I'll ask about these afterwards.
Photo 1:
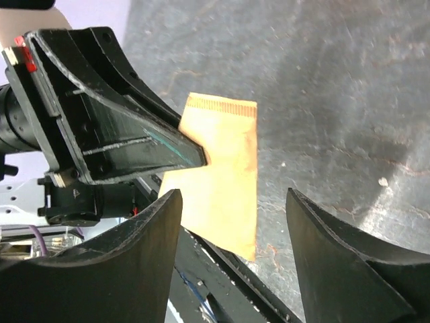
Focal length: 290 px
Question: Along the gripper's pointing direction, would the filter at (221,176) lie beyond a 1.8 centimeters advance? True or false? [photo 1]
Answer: True

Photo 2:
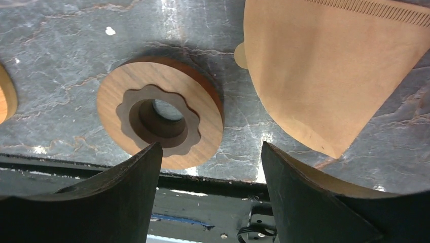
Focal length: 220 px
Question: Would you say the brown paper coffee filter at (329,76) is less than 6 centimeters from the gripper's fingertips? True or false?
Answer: False

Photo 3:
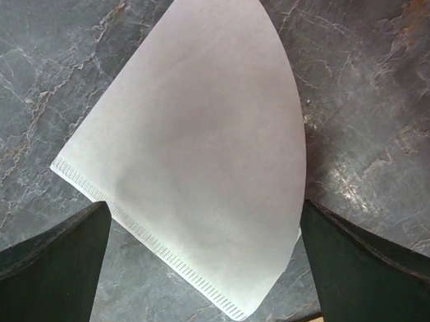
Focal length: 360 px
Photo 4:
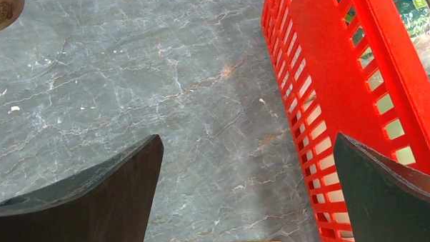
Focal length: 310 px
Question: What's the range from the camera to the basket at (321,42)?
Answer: 24 centimeters

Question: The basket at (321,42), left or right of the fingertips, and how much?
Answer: Right by 6 centimeters

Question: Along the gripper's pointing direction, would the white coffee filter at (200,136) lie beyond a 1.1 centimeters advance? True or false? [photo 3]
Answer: True

